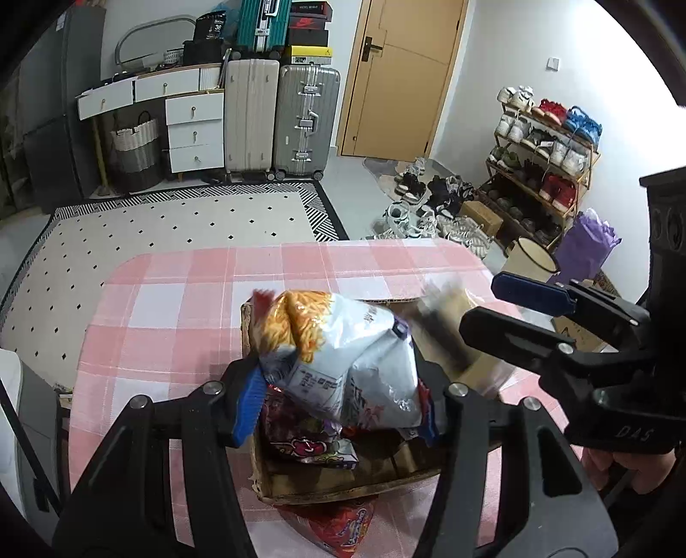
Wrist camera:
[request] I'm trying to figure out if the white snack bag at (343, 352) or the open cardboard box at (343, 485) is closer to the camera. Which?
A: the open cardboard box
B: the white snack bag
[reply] B
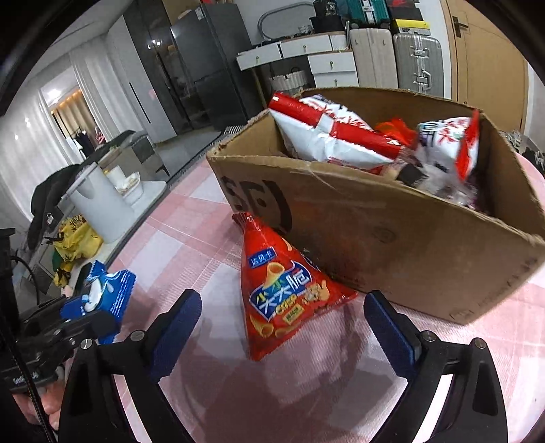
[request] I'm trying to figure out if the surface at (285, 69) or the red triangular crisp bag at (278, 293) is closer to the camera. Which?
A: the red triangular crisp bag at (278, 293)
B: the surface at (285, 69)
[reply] A
